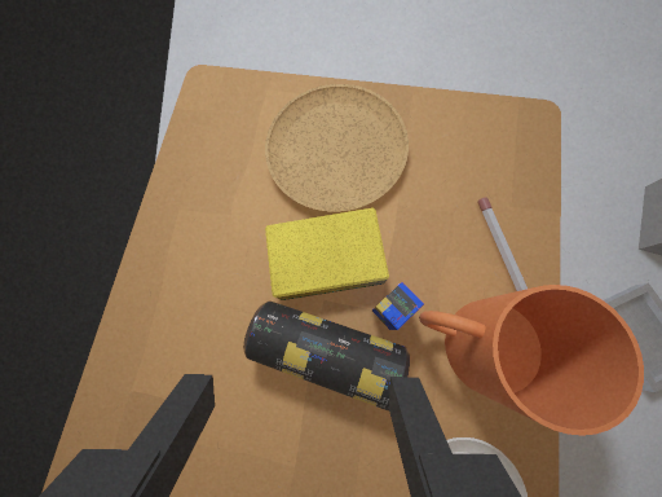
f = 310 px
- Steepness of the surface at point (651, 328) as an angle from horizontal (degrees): 0 deg
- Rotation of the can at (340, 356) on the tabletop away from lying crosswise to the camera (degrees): 18 deg
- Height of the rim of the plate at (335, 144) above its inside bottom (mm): 10 mm
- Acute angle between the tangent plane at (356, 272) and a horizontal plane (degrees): 0 deg
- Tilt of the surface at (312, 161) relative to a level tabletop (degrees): 0 deg
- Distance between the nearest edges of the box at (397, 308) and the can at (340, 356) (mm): 10 mm
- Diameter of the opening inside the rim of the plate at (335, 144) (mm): 147 mm
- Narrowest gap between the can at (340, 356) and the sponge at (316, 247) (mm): 4 mm
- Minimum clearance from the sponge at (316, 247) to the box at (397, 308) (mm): 10 mm
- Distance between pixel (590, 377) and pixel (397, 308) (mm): 139 mm
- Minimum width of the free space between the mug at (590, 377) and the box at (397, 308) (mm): 4 mm
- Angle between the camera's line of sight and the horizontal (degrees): 75 deg
